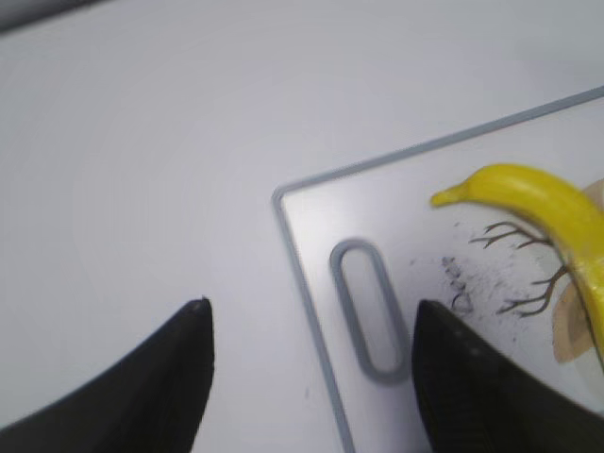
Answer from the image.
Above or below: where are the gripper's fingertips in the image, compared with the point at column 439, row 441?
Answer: above
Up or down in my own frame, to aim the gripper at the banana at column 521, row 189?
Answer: down
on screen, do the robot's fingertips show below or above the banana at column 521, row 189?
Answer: below
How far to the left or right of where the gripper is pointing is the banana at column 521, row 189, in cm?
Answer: right: 14.2
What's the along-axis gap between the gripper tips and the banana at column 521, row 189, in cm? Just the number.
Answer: 19.7
